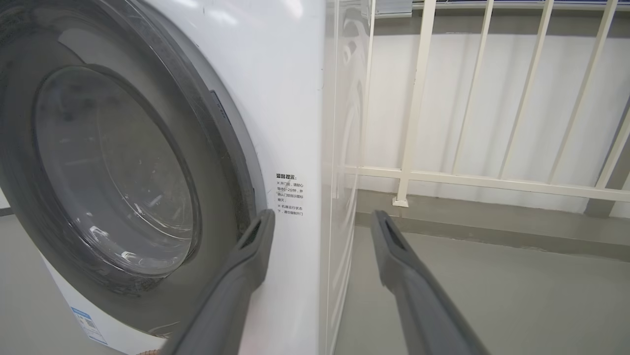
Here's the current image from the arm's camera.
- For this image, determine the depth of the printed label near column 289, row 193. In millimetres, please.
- approximately 258 mm
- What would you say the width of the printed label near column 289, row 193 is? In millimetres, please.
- approximately 30 mm
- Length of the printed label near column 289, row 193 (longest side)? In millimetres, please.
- approximately 46 mm
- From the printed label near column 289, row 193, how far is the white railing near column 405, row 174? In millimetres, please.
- approximately 968 mm
